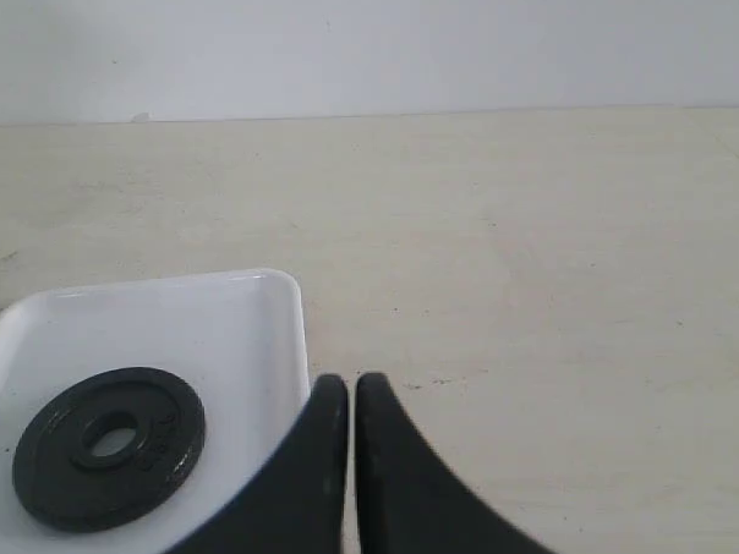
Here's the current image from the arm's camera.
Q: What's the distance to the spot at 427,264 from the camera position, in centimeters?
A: 44.6 cm
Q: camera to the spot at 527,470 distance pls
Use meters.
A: 0.306 m
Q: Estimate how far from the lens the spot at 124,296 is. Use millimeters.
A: 413 mm
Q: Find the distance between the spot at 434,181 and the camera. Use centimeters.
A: 55.2 cm
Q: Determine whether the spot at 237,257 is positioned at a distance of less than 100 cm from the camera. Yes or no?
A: Yes
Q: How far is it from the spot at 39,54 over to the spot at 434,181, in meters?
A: 0.426 m
